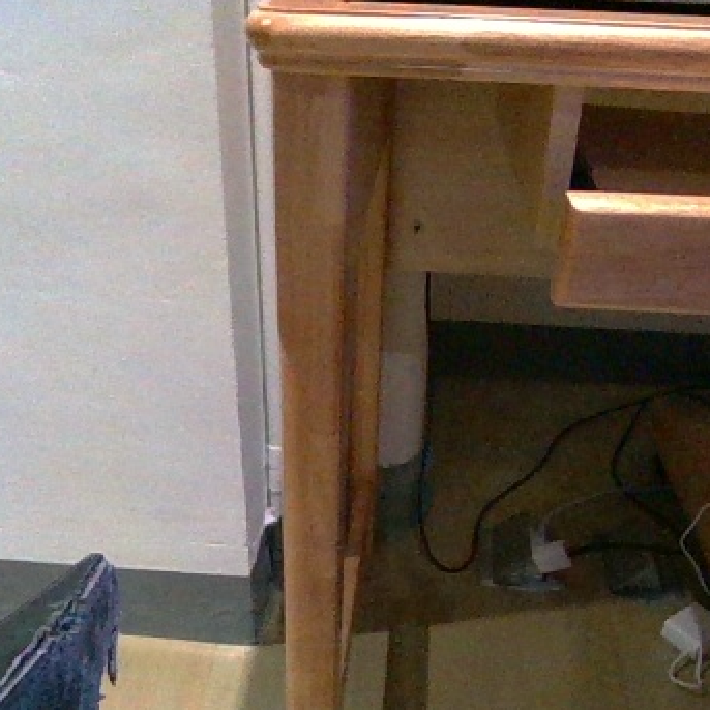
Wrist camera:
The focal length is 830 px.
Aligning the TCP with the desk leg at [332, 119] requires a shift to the left.
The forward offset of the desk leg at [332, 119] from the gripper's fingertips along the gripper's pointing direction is 0.34 m.
